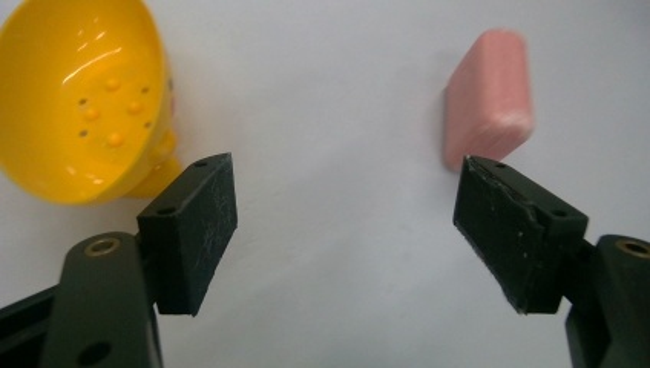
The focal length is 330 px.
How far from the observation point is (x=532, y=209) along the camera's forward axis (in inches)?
3.01

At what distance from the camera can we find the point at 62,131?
161 mm

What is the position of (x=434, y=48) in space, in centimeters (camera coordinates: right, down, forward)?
(8.6, -10.7, 26.0)

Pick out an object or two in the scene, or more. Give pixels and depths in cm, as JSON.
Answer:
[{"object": "pink block", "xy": [488, 95], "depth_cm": 18.1}, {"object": "yellow bowl", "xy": [82, 98], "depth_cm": 17.1}]

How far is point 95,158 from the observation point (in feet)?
0.52

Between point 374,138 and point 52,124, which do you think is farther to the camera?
point 374,138

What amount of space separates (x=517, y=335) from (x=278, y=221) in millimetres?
143

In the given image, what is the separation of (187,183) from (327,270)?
11.1cm

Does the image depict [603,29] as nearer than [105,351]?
No

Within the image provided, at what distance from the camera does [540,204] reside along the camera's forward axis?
0.250 ft

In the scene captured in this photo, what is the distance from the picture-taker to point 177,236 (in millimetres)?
74

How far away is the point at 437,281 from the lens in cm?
18.4

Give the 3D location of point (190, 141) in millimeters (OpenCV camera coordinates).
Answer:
(-81, -26, 201)

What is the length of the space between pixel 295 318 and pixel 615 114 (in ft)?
0.92

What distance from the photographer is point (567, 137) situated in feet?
0.79

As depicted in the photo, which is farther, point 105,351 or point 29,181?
point 29,181

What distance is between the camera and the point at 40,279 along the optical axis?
16.3 cm

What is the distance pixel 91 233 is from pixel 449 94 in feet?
0.77
